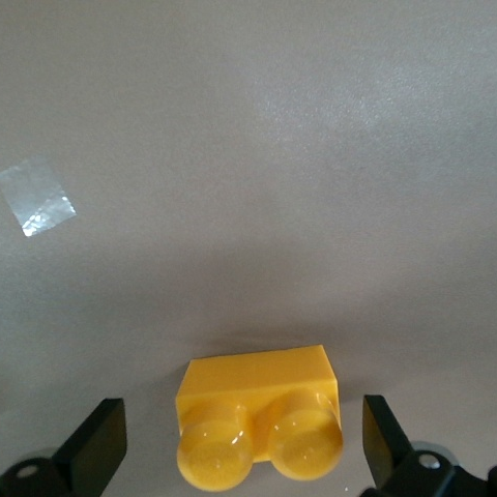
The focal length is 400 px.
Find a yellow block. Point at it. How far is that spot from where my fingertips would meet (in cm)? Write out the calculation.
Where the fingertips would meet: at (246, 404), depth: about 16.4 cm
Yellow block: at (260, 406), depth: about 15.4 cm
Forward = object depth - fingertip depth = 15.4 - 16.4 = -1.0 cm
Right of the fingertips: about 0.6 cm
Down from the fingertips: about -0.3 cm
Straight-line distance = sqrt(forward^2 + right^2 + down^2) = sqrt((-1.0)^2 + 0.6^2 + (-0.3)^2) = 1.2 cm
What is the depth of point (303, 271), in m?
0.184
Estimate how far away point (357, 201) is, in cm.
18.2
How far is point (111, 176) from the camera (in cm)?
17.3
